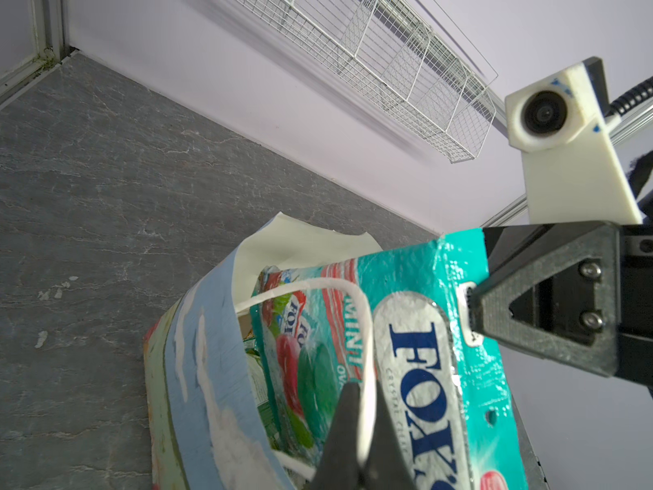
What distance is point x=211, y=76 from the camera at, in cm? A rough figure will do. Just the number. 61
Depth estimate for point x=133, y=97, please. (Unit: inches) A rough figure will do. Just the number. 22
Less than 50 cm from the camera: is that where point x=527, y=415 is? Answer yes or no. No
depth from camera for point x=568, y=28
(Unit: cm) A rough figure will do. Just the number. 51
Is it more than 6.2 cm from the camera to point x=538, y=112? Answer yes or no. Yes
